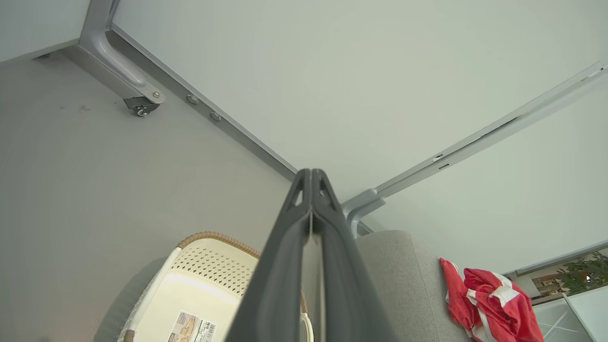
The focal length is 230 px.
Looking at point column 161, row 68 and point column 152, row 244, the camera sits closer to point column 152, row 244.
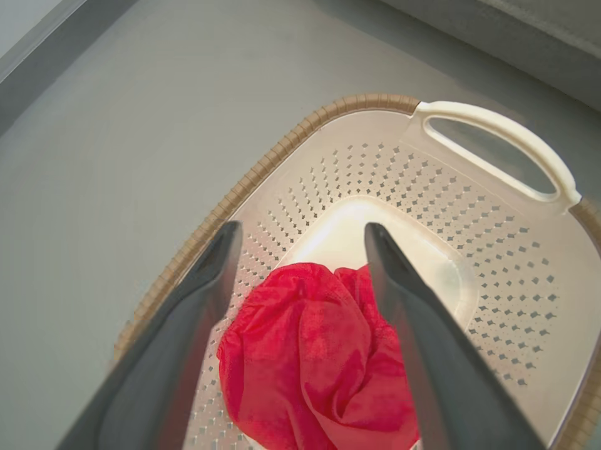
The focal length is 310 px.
Looking at point column 507, row 39 and point column 220, row 125, the camera sits closer to point column 507, row 39.
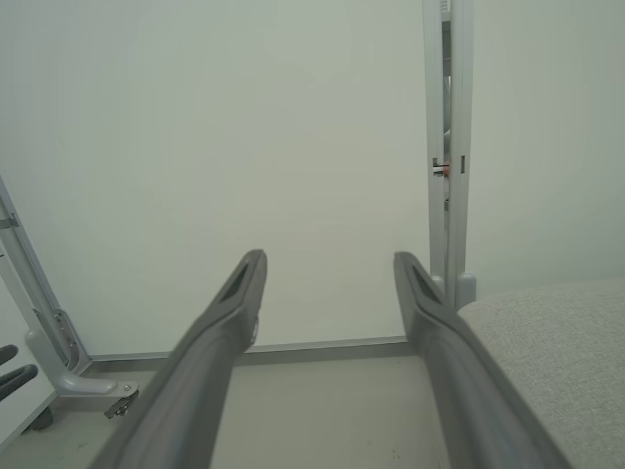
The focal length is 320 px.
Looking at point column 200, row 254 and point column 490, row 171, the camera sits closer to point column 490, row 171.
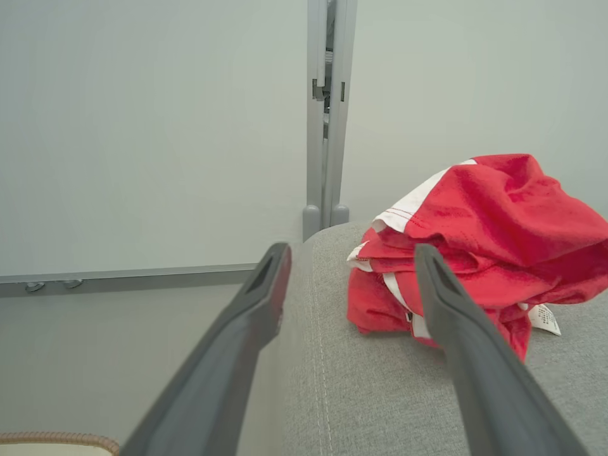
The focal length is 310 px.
Looking at point column 320, row 380 and point column 152, row 303, the camera sits closer to point column 320, row 380.
